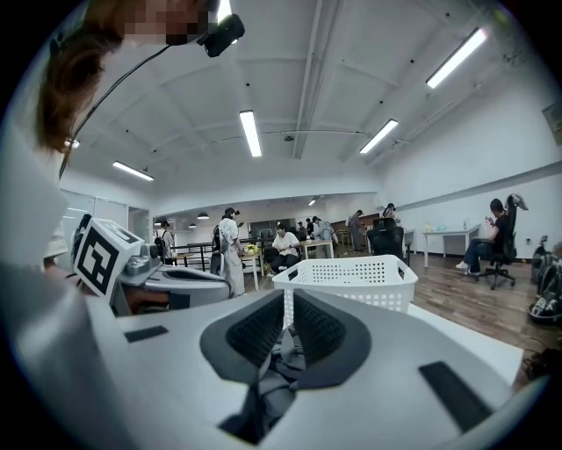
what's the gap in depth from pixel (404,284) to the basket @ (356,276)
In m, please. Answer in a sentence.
It's 0.25 m deeper.
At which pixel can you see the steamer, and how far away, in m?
I can't spot any steamer.
